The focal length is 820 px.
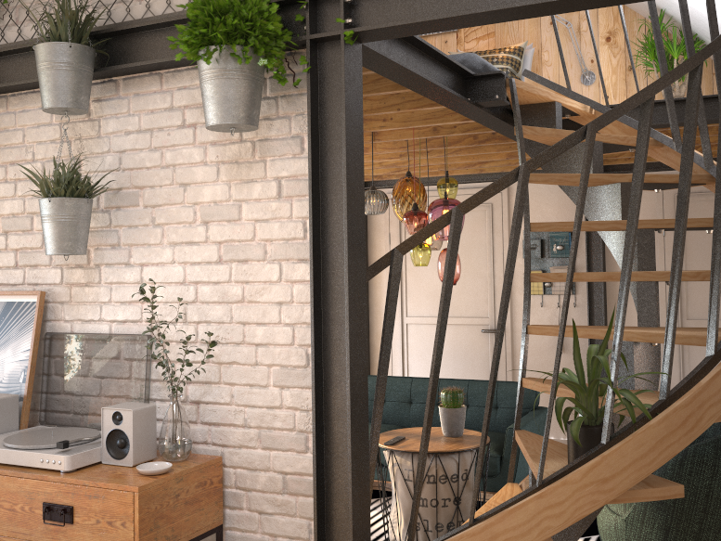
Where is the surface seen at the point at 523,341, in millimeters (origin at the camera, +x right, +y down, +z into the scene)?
(721, 314, 3639)

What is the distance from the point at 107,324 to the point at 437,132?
96.3 inches

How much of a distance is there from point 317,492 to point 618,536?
1.80 metres

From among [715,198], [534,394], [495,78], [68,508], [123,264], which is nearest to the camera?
[68,508]

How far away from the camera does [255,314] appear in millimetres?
2850

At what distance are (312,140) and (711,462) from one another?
7.25ft

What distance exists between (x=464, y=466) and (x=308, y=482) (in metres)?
1.96

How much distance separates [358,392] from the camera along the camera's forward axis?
2.64 m

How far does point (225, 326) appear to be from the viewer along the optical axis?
2.91m

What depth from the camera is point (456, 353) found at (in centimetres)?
751

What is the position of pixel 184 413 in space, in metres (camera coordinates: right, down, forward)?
(-0.60, 0.48, 2.82)

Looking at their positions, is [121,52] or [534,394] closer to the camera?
[121,52]

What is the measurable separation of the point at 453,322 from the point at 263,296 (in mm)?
4836

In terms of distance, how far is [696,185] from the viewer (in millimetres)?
3980

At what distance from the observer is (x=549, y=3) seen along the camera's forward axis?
7.57 ft

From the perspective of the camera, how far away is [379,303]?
7855mm

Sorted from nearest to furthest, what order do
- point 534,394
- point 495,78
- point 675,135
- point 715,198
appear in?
1. point 715,198
2. point 495,78
3. point 675,135
4. point 534,394

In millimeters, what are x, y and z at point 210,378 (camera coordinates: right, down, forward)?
(-532, 380, 2936)

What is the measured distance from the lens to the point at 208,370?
2940 millimetres

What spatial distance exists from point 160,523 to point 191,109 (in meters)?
1.41

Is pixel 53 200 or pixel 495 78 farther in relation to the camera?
pixel 495 78

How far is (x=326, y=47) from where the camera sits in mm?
2674

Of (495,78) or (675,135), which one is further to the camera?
(675,135)
